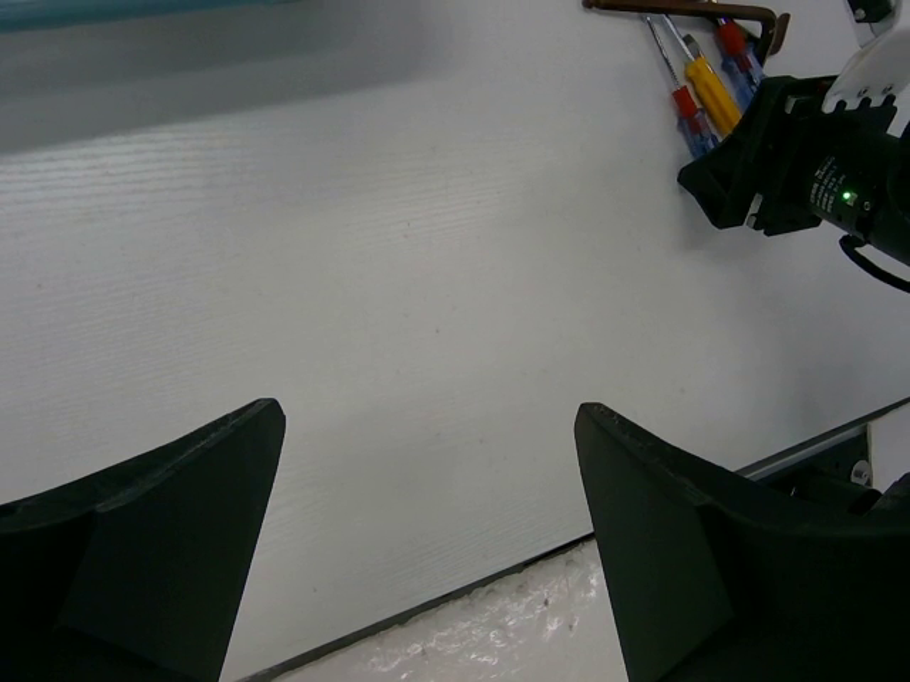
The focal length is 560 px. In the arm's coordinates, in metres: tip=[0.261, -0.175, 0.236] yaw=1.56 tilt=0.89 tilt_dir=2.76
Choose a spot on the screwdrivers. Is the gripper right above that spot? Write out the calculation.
Screwdrivers: at (705, 85)
Spot straight below the gripper: (297, 353)
Gap right in the picture: about 0.311 m
Gap up in the picture: about 0.206 m
Picture right, in the arm's axes = (cos(yaw), sin(yaw)) = (cos(1.56), sin(1.56)) = (0.011, 1.000)
Picture up, in the arm's axes = (-sin(yaw), cos(yaw)) = (-1.000, 0.011)
Move = gap right * picture right + gap up * picture up = 0.311 * (0.011, 1.000) + 0.206 * (-1.000, 0.011) = (-0.203, 0.313) m
Target = tip + move = (0.261, -0.175) + (-0.203, 0.313) = (0.058, 0.138) m
Distance to move = sqrt((-0.203)^2 + 0.313^2) = 0.373 m
Lined up (within 0.02 m)? 0.373 >= 0.02, so no
